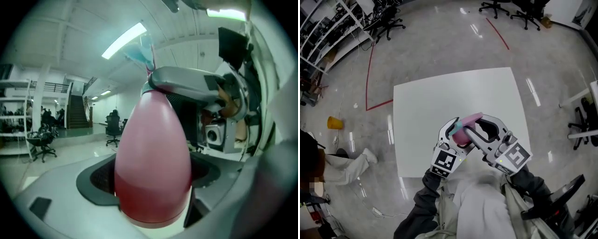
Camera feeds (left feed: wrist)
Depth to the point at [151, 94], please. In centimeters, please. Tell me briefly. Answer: Estimated at 7.9 cm.
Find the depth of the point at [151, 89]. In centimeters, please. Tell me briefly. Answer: Roughly 8.5 cm.
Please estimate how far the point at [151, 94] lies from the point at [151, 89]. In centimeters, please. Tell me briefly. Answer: Roughly 1.0 cm.
